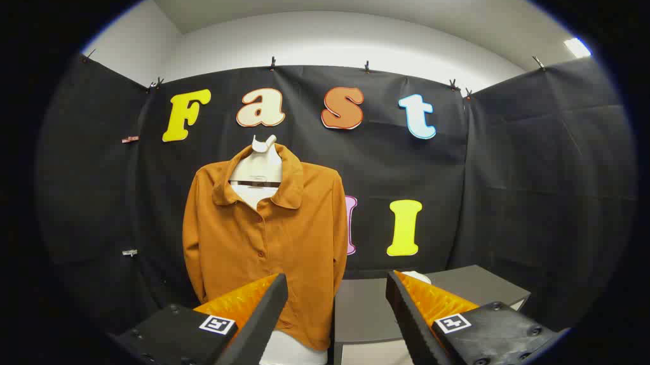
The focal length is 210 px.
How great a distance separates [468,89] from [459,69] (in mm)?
199

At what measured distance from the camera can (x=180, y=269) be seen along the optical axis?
2.549ft

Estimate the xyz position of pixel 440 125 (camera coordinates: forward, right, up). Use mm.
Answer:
(934, 600, 352)

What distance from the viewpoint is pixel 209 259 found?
43.5cm

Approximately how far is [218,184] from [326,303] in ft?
1.378

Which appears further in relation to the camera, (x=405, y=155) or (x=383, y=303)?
(x=405, y=155)

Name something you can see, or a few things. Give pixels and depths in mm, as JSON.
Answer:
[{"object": "grey box", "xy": [372, 326], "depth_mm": 327}, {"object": "white mannequin", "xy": [260, 161], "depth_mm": 503}, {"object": "orange shirt", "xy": [267, 244], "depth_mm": 456}]

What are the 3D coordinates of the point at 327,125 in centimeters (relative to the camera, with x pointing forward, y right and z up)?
(91.8, 0.9, 30.0)

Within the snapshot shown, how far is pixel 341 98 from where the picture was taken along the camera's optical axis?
92.4 centimetres

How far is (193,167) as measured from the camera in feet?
2.727

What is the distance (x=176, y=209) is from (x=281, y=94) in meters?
0.801

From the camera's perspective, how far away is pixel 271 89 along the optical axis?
2.972ft

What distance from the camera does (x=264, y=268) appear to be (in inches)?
17.55

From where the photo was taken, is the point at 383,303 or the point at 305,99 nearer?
the point at 383,303

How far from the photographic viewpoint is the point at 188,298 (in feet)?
2.538

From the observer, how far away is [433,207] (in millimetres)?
928

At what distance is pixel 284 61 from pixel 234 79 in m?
0.291

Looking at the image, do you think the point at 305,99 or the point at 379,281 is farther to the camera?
the point at 305,99
